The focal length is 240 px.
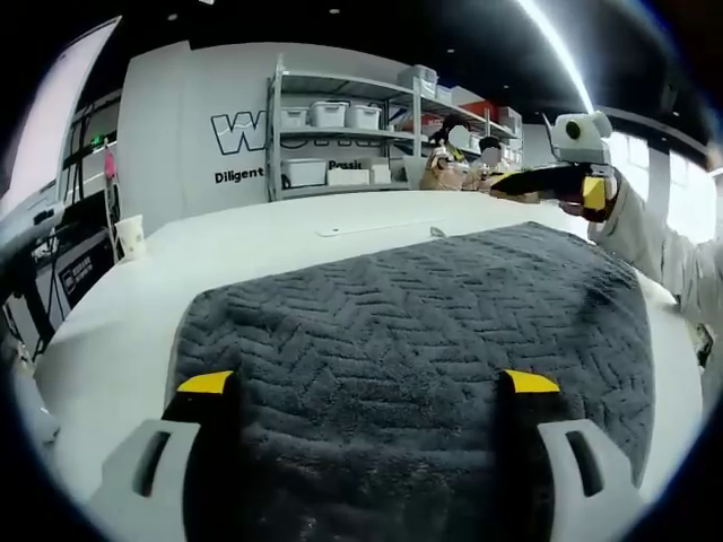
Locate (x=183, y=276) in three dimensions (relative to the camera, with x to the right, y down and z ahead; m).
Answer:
(-0.237, 0.007, 0.244)

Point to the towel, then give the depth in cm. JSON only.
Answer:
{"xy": [417, 326], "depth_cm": 16.0}

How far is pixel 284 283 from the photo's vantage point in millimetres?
219

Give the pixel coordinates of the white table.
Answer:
[113, 326]

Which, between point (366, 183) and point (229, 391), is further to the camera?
point (366, 183)

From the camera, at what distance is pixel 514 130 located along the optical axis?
3556 mm

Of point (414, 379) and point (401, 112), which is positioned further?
point (401, 112)

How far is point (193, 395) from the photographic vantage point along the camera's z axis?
0.072 meters

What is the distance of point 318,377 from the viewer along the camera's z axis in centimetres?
11.8

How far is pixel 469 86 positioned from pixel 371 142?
2.618 m

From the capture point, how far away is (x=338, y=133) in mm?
2099

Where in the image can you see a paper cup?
(131, 235)

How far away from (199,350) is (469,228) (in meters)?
0.459

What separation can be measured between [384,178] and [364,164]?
390 mm

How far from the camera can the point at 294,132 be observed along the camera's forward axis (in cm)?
178.3

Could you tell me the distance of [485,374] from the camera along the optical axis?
11.5cm

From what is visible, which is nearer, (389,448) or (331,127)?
(389,448)

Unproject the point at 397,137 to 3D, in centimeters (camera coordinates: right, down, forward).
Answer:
(32.5, -140.3, 222.4)

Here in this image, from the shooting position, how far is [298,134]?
205.4 centimetres

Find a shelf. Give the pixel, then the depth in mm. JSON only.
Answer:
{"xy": [339, 132], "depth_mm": 1921}

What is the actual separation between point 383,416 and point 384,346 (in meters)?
0.051
